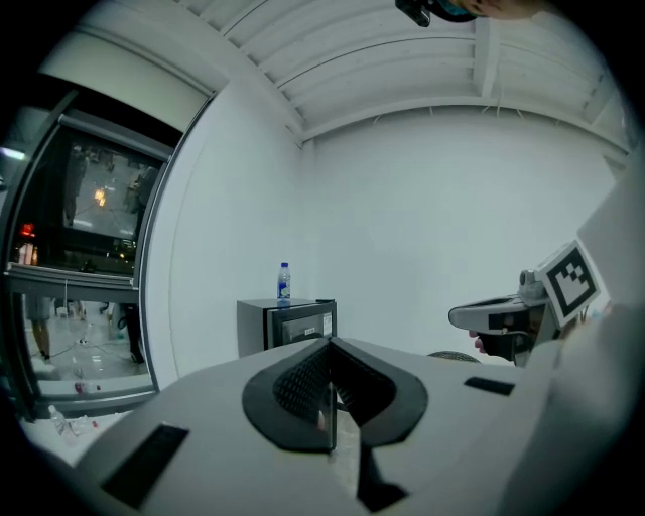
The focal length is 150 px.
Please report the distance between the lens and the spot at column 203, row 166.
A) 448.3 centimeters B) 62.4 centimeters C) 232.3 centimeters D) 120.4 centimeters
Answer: B) 62.4 centimeters
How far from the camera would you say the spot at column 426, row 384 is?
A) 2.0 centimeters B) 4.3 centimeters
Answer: B) 4.3 centimeters
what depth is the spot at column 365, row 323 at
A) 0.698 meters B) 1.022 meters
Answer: B) 1.022 meters
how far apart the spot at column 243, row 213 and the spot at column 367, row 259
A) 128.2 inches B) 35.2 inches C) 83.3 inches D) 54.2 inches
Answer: B) 35.2 inches
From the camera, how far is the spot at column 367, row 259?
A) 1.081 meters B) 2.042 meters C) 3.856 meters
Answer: A) 1.081 meters
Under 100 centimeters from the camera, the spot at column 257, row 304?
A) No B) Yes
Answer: B) Yes
